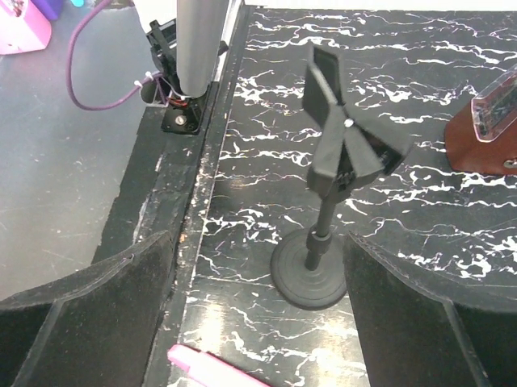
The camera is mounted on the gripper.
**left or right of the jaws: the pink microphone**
left

